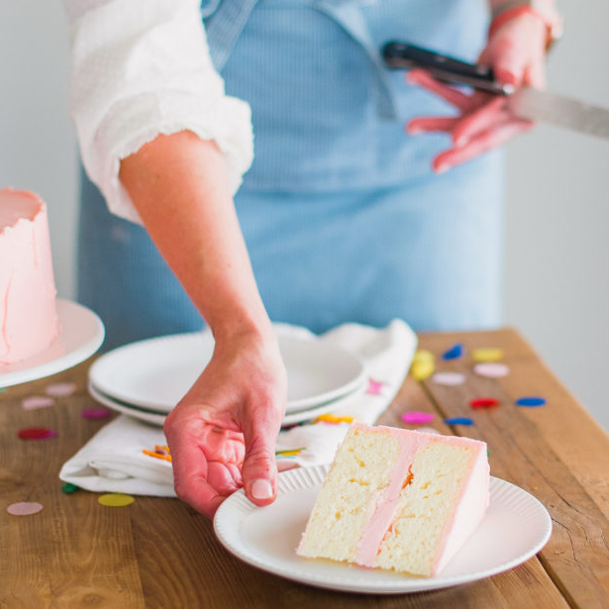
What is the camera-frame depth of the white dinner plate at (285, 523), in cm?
73.4
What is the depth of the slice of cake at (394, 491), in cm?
72.9
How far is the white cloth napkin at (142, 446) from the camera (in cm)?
95.2
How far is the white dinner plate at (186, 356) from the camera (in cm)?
111.9
